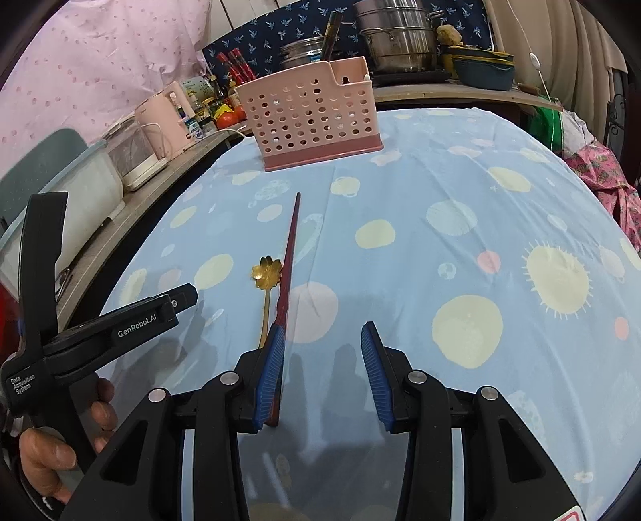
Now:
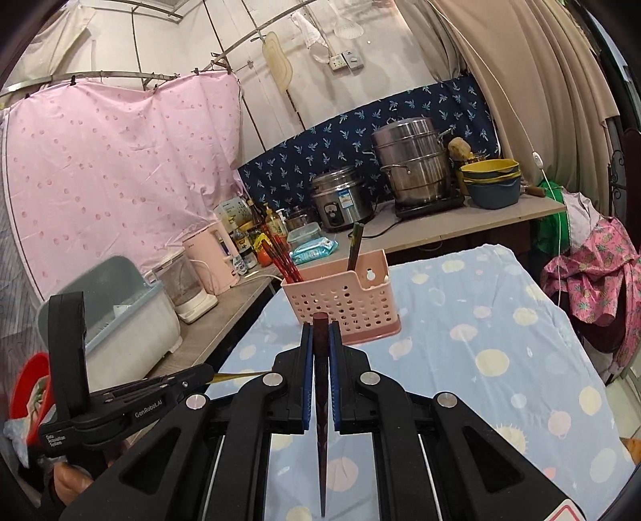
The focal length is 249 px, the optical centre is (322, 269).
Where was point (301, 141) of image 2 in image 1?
[274, 17]
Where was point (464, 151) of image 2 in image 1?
[454, 37]
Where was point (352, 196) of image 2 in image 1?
hidden
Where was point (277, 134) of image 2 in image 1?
[248, 16]
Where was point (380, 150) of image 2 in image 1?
[360, 18]
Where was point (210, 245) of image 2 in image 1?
[165, 109]
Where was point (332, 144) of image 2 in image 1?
[308, 20]
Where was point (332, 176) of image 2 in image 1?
[304, 42]
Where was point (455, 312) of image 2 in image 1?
[450, 138]
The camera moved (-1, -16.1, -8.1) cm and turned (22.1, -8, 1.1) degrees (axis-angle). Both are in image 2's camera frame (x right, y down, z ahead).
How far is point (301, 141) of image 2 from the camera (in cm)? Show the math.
Match in image 1: (274, 17)
Lens distortion: too large to triangulate
Depth ≈ 121.2 cm
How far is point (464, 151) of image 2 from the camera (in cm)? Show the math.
Match in image 1: (454, 37)
Lens distortion: too large to triangulate
Depth ≈ 81.7 cm
